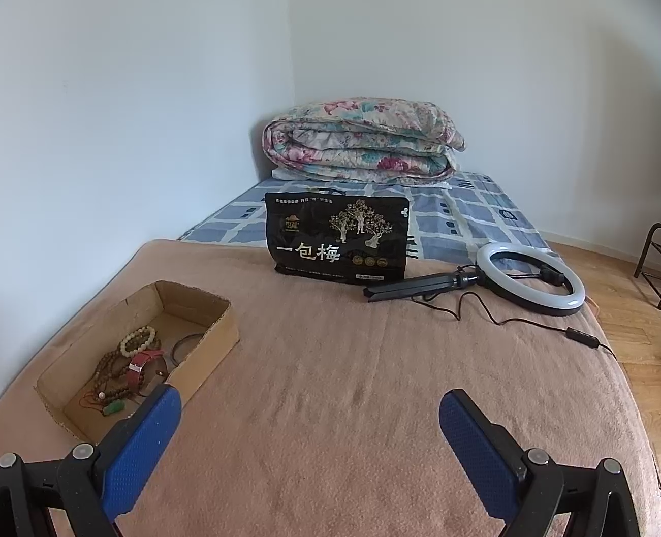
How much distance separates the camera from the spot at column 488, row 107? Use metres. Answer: 1.277 m
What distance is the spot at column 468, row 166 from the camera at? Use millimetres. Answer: 1456 mm
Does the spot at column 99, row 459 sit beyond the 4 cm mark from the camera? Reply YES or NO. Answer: YES
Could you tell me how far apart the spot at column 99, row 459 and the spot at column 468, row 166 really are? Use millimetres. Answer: 1708 mm
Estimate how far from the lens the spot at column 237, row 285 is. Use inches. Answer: 20.9 in
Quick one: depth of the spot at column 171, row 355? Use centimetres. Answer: 37.0 cm
